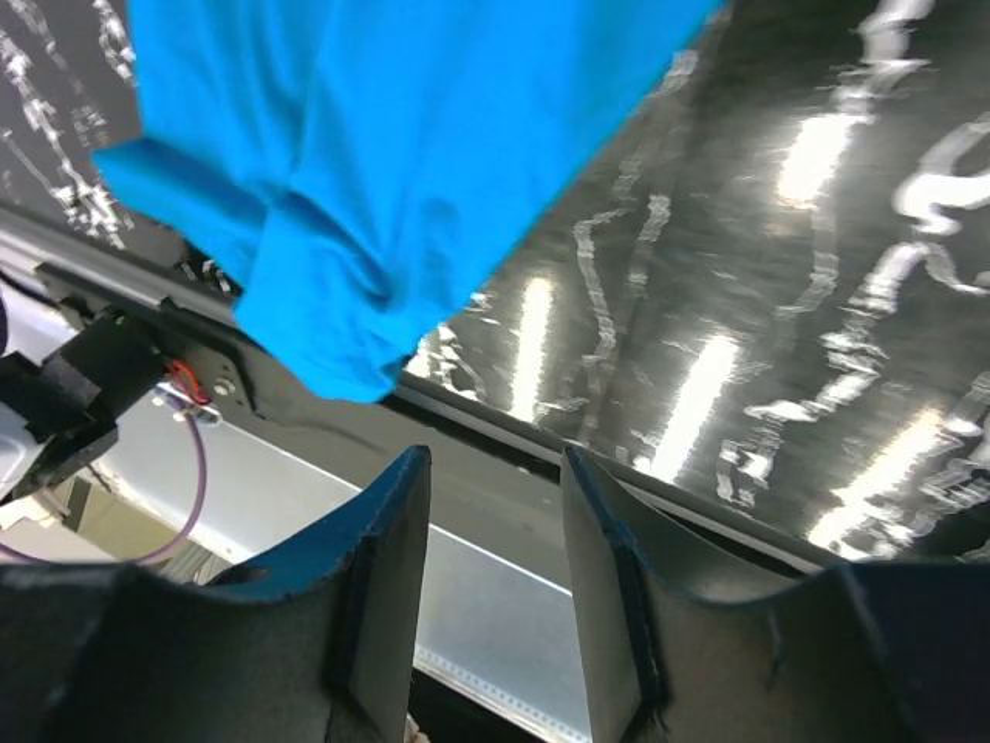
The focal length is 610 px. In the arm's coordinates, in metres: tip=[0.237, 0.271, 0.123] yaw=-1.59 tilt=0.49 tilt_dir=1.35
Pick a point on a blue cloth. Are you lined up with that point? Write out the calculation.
Blue cloth: at (359, 154)
Spot straight below the gripper: (639, 235)
Offset right in the image ≈ -0.112 m
Offset up in the image ≈ 0.014 m
Image right, in the arm's axes = (cos(yaw), sin(yaw)) = (cos(-1.59), sin(-1.59)) = (-0.019, -1.000)
Image up, in the arm's axes = (-sin(yaw), cos(yaw)) = (1.000, -0.019)
Move = offset right × image right + offset up × image up = -0.112 × (-0.019, -1.000) + 0.014 × (1.000, -0.019) = (0.016, 0.112) m
Target = tip + move = (0.237, 0.271) + (0.016, 0.112) = (0.253, 0.383) m
Distance to move = √(0.016² + 0.112²) = 0.113 m
Lined up (within 0.02 m)? 0.113 ≥ 0.02, so no
